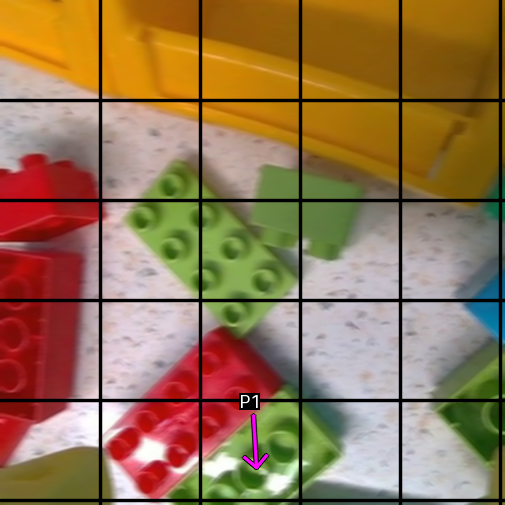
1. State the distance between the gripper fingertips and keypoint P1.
107 mm
